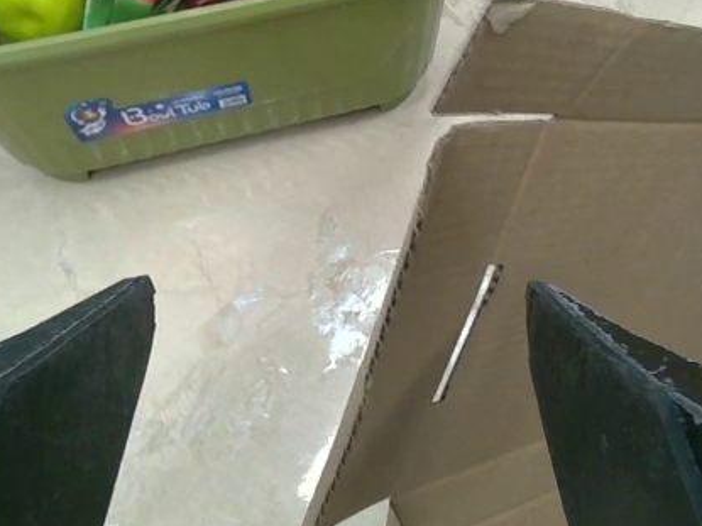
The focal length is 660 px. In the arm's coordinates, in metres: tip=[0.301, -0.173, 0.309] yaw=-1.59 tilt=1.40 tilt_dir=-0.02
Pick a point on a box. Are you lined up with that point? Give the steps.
Box: pixel (623, 171)
Where the gripper would land, going straight down: (368, 484)
Offset right in the image ≈ 0.074 m
Offset up in the image ≈ 0.036 m
Image right, in the arm's axes = (cos(yaw), sin(yaw)) = (cos(-1.59), sin(-1.59)) = (-0.019, -1.000)
Image up, in the arm's axes = (-sin(yaw), cos(yaw)) = (1.000, -0.019)
Move = offset right · image right + offset up · image up = 0.074 · (-0.019, -1.000) + 0.036 · (1.000, -0.019) = (0.035, -0.075) m
Goal = tip + move = (0.301, -0.173) + (0.035, -0.075) = (0.336, -0.248) m
Length of the move = √(0.035² + (-0.075)²) = 0.083 m
Lined up (within 0.02 m)? 0.083 ≥ 0.02, so no
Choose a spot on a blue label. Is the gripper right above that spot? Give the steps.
Blue label: pixel (93, 120)
Where the gripper would land, going straight down: (368, 484)
Offset right in the image ≈ -0.178 m
Offset up in the image ≈ 0.208 m
Image right, in the arm's axes = (cos(yaw), sin(yaw)) = (cos(-1.59), sin(-1.59)) = (-0.019, -1.000)
Image up, in the arm's axes = (-sin(yaw), cos(yaw)) = (1.000, -0.019)
Move = offset right · image right + offset up · image up = -0.178 · (-0.019, -1.000) + 0.208 · (1.000, -0.019) = (0.211, 0.174) m
Goal = tip + move = (0.301, -0.173) + (0.211, 0.174) = (0.512, 0.001) m
Length of the move = √(0.211² + 0.174²) = 0.273 m
Lined up (within 0.02 m)? 0.273 ≥ 0.02, so no
